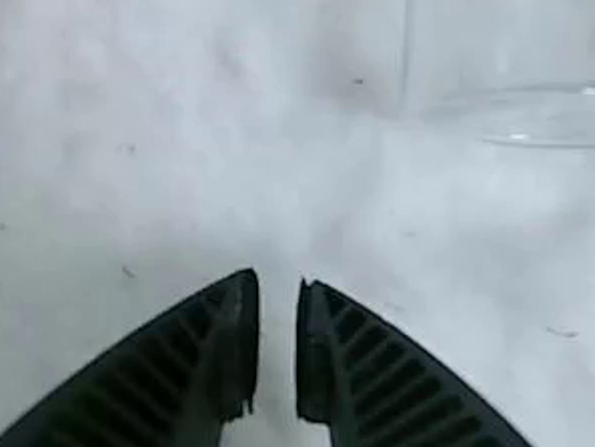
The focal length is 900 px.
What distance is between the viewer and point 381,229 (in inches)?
5.91

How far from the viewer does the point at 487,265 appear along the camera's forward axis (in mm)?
149

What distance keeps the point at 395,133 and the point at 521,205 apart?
2.4 centimetres

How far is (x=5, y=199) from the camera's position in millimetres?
154

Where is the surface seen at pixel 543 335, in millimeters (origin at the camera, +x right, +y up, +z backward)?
(41, -19, -149)

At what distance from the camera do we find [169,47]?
0.15 m

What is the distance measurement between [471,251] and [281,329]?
3.4cm

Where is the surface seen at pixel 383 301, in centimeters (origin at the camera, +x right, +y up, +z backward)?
(1.4, -1.3, -15.1)

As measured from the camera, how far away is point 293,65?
0.502 feet

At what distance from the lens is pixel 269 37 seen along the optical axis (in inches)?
6.03

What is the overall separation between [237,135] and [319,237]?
22 millimetres

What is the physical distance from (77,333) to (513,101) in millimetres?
83

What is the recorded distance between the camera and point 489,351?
148 mm

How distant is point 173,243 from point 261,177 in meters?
0.02

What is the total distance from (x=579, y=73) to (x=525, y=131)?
0.01m

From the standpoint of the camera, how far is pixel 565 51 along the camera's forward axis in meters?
0.15

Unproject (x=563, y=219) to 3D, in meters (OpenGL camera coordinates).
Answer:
(0.044, 0.001, -0.148)

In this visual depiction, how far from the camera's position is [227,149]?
15.3cm
